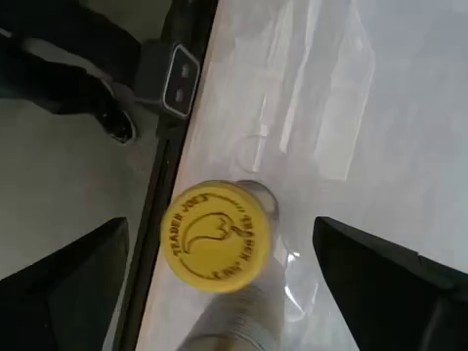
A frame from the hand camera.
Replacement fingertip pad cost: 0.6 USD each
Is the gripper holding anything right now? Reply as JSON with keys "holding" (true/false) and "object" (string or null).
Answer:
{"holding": false, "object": null}
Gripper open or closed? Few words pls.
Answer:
It's open.
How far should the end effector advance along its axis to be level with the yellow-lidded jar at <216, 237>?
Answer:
around 2.1cm
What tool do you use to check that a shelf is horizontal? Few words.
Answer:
A spirit level.
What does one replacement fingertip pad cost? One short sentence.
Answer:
One replacement fingertip pad costs 0.6 USD.
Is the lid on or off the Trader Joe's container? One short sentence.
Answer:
The lid is on.
